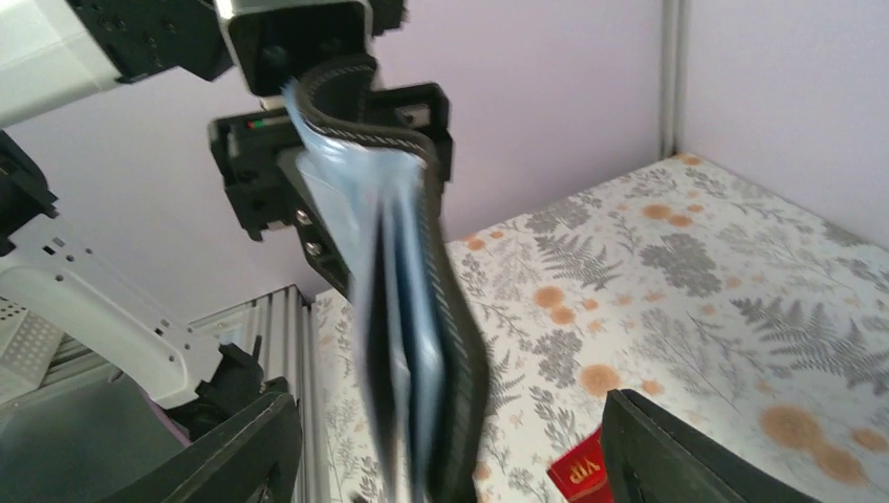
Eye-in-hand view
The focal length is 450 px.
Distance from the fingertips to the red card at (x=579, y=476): 391 mm.
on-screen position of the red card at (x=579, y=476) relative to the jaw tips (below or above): Below.
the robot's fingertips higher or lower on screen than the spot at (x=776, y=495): Higher.
